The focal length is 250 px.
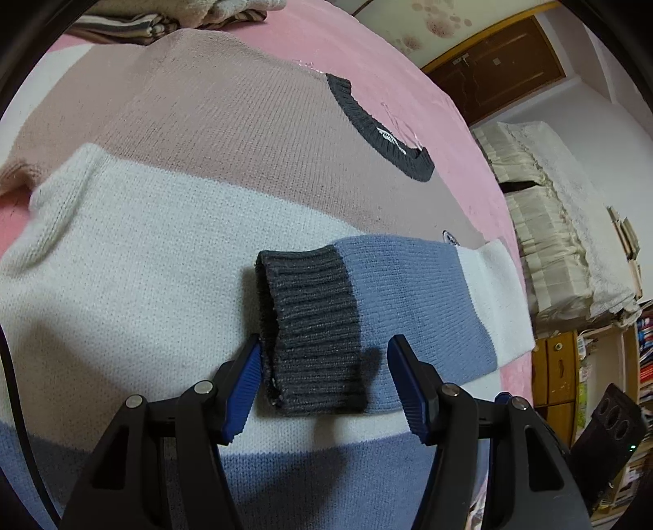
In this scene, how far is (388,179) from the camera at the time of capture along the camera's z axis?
7.05 inches

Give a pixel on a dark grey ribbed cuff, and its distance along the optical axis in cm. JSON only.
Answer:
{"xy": [310, 326], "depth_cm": 9.6}

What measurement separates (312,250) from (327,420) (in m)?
0.078

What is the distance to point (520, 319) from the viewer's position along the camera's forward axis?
222 mm

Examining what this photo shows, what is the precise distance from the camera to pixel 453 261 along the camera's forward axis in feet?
0.650

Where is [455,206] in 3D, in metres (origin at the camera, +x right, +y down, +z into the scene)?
(0.162, -0.087, 0.272)

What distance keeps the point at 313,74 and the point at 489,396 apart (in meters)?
0.357

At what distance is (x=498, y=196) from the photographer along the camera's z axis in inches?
23.29

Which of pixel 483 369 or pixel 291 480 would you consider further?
pixel 483 369

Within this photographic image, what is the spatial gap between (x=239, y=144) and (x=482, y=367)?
0.783 feet

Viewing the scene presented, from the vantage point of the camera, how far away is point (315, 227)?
121 mm

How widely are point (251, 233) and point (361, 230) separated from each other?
0.067m

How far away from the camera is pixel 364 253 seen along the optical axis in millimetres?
127

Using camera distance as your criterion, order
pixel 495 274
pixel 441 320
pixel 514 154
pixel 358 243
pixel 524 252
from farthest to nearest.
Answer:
pixel 514 154 → pixel 524 252 → pixel 495 274 → pixel 441 320 → pixel 358 243

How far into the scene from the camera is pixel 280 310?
0.090 metres

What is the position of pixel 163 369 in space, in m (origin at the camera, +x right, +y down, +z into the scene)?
(-0.054, 0.031, 0.067)

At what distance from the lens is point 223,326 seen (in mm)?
84

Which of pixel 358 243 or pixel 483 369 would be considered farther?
pixel 483 369
